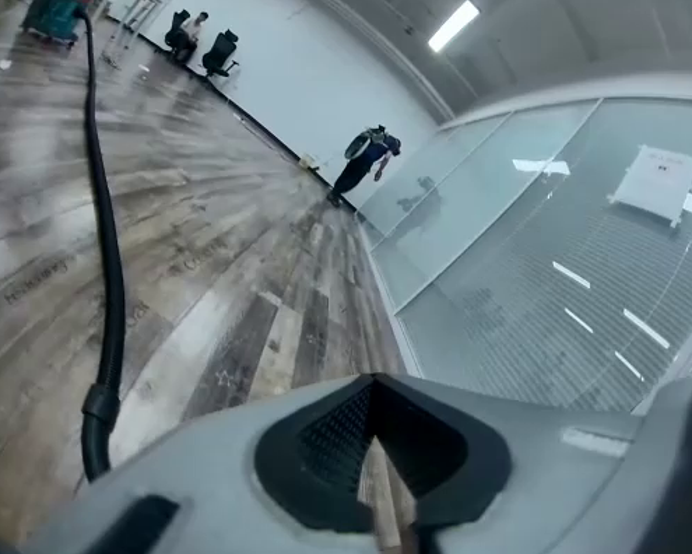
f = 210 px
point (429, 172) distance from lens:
2401 mm
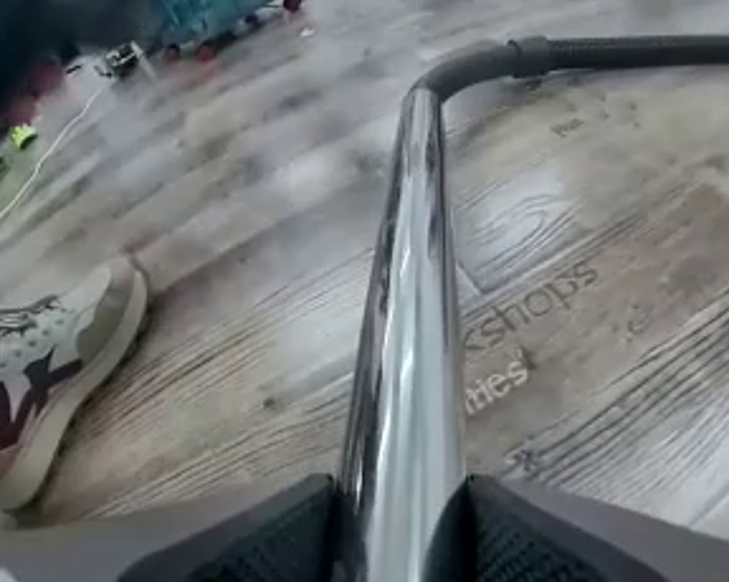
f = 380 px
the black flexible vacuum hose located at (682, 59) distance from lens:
358 mm
